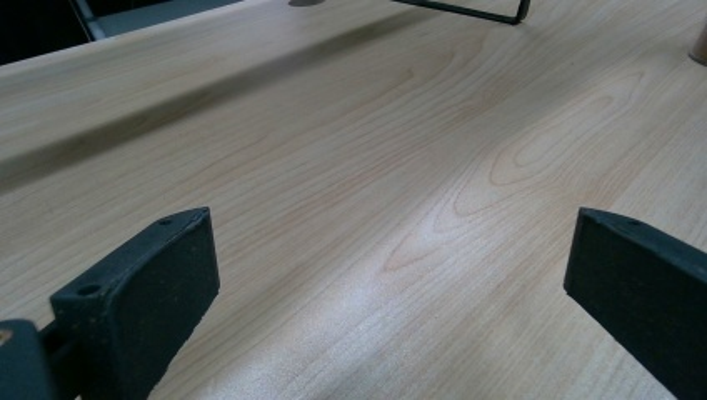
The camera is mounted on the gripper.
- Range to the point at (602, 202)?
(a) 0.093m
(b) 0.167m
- b
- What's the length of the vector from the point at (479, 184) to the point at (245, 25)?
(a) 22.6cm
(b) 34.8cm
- b
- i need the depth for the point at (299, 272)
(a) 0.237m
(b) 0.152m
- b
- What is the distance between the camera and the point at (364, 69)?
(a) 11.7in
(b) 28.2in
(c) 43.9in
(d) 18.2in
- a
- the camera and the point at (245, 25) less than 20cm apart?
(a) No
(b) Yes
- a
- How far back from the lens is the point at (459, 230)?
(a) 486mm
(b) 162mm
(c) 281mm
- b
